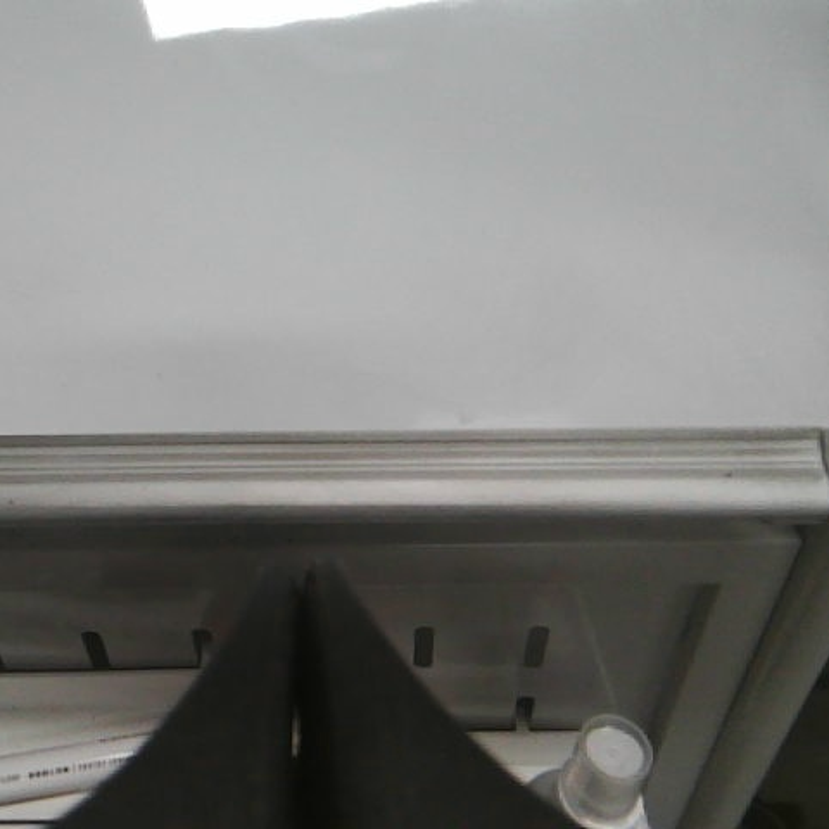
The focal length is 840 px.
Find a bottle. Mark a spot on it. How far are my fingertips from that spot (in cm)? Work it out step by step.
Where the fingertips would meet: pixel (314, 626), depth ≈ 11.7 cm
Bottle: pixel (605, 767), depth ≈ 23.2 cm
Ahead = object depth − fingertip depth = 23.2 − 11.7 = 11.5 cm
Right of the fingertips ≈ 8.0 cm
Down from the fingertips ≈ 6.9 cm
Straight-line distance = √(ahead² + right² + down²) = √(11.5² + 8.0² + 6.9²) = 15.6 cm
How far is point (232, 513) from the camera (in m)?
0.21
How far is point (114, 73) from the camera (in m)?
0.21
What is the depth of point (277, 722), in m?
0.07
